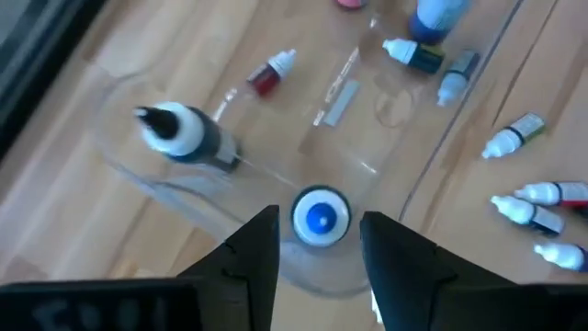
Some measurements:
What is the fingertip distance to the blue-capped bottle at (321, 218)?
139 millimetres in a straight line.
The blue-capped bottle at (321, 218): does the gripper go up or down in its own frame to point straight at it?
Move the gripper down.
